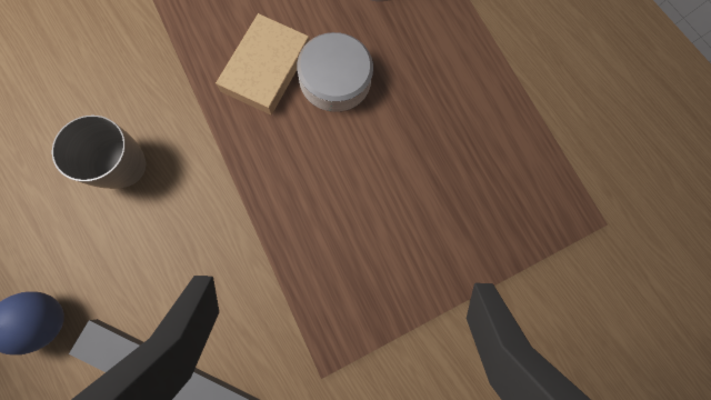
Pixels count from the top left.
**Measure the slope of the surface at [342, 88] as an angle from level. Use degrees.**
0

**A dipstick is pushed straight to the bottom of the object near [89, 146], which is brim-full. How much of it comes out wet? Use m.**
0.054

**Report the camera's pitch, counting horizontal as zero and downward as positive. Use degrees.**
78

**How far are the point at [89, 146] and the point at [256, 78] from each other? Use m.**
0.190

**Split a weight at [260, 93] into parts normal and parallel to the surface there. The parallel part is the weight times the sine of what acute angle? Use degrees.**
0

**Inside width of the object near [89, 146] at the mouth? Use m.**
0.064

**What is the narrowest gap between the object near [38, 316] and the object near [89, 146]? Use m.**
0.110

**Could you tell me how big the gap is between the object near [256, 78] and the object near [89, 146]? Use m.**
0.104

